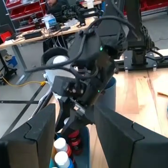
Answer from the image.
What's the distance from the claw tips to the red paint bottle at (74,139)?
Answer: 26.1 centimetres
